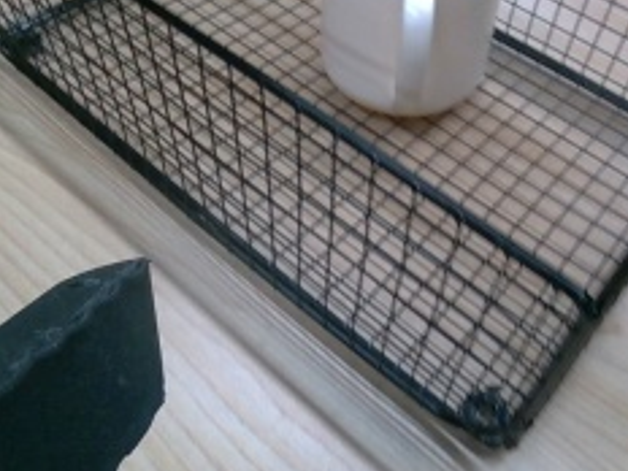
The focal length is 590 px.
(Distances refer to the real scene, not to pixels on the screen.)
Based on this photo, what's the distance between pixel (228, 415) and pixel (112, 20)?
247 mm.
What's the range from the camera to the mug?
214 mm.
